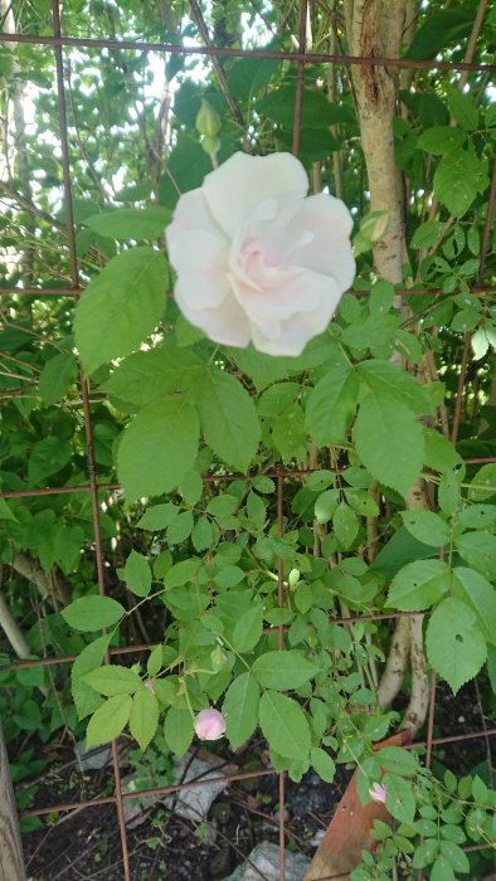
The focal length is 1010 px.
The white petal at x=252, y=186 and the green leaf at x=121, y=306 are 7.2 cm apart.
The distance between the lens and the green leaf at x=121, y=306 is 40.8 cm.
